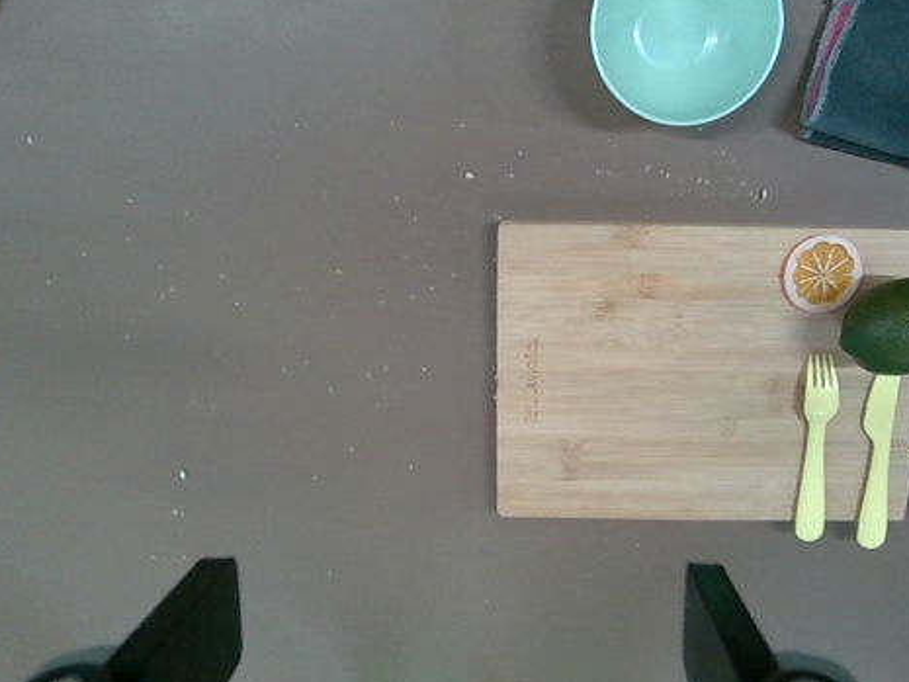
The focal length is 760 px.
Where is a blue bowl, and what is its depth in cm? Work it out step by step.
Location: (691, 4)
Edges: (591, 24), (782, 24)
Span in pixels = 782 − 591 = 191 px
Physical span ≈ 12.0 cm
Distance from the camera = focal length × physical span ÷ span in pixels = 760 × 12.0 ÷ 191 = 47.7 cm
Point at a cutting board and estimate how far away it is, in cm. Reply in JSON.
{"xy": [655, 346], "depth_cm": 56.6}
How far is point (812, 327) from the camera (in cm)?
56.0
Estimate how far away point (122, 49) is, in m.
0.53
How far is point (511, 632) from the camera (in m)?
0.66
